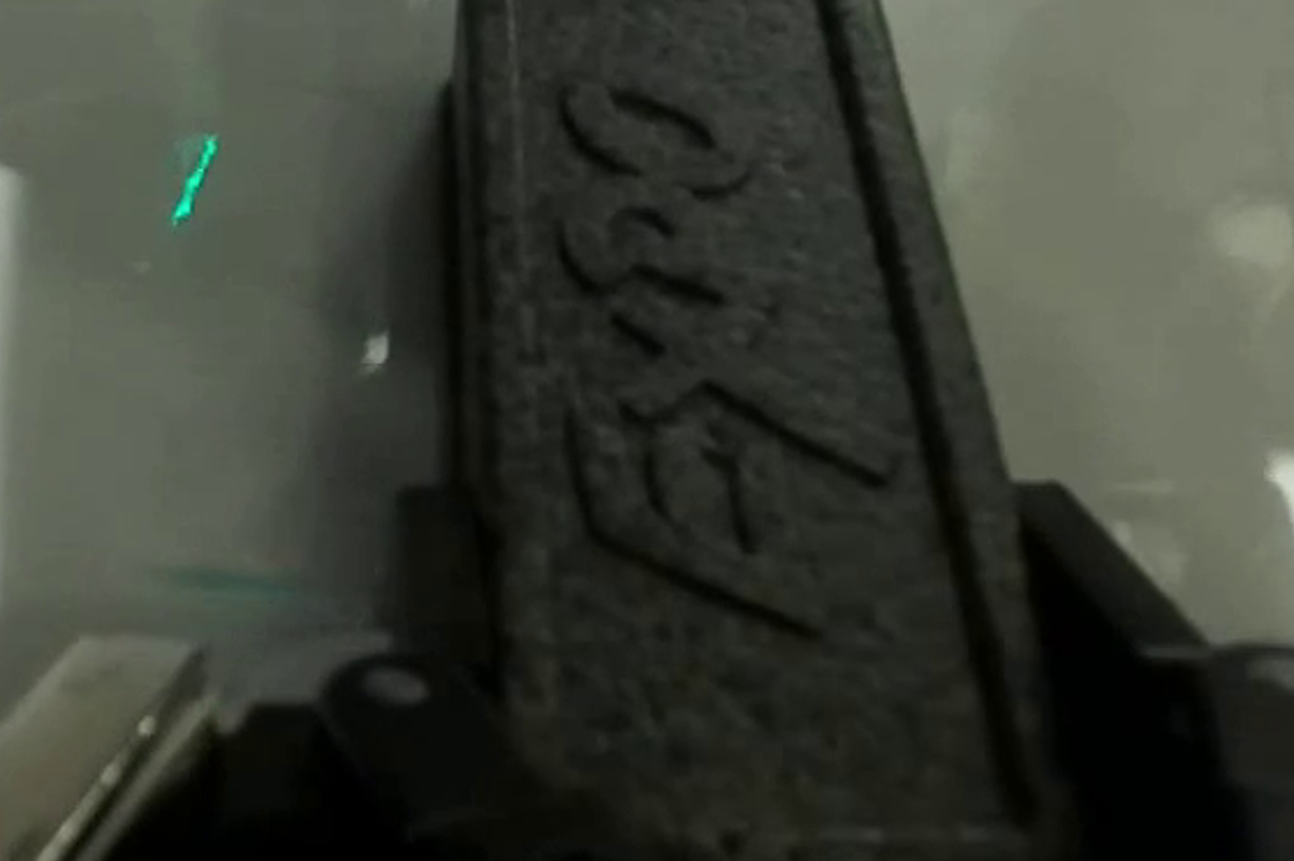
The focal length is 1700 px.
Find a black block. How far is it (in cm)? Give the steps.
Position in the image: (714, 327)
Edge pixels: (463, 471), (980, 378)
Span in the image = √((980 - 463)² + (471 - 378)²) = 525 px
Real span ≈ 4.8 cm
Distance = focal length × real span / span in the image = 1700 × 4.8 / 525 = 15.5 cm
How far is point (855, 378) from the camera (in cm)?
15.9
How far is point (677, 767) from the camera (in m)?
0.135
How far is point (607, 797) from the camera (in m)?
0.133
